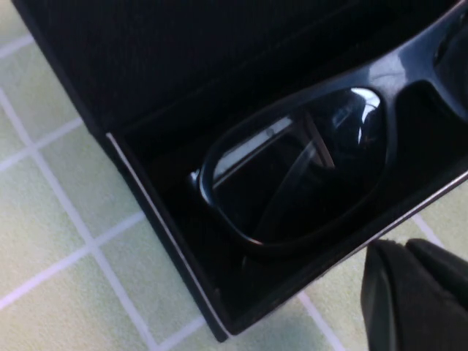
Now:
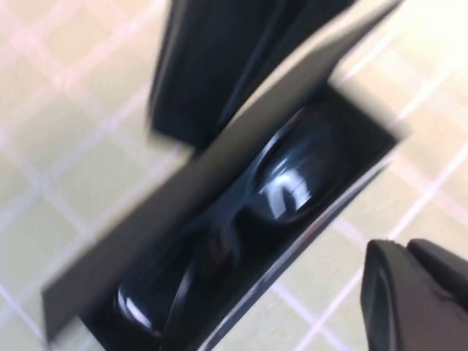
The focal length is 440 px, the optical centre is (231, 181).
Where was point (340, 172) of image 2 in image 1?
out of view
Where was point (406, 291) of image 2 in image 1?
on the gripper
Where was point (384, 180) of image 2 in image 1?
out of view
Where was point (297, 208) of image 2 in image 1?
out of view
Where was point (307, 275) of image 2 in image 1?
[456, 216]
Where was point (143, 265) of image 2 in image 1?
[242, 135]
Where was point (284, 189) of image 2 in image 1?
out of view
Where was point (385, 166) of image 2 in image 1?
out of view
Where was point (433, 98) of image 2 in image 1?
out of view
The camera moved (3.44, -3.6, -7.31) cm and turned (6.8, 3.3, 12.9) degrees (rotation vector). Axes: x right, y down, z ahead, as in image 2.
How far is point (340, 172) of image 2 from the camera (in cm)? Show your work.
Same point in image 1: out of view, so can't triangulate
Depth ≈ 21.3 cm
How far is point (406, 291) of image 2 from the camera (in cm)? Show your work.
Same point in image 1: it moves with the camera, so can't triangulate
Depth ≈ 8.3 cm
